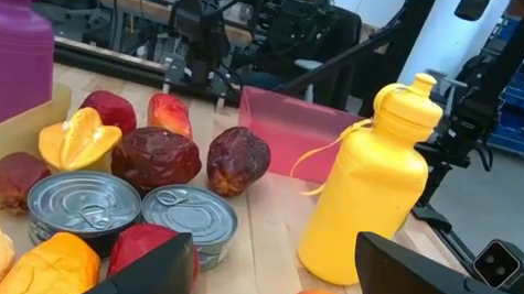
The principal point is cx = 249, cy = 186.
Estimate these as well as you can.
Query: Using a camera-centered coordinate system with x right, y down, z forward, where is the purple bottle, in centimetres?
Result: (-21.0, -12.7, 30.7)
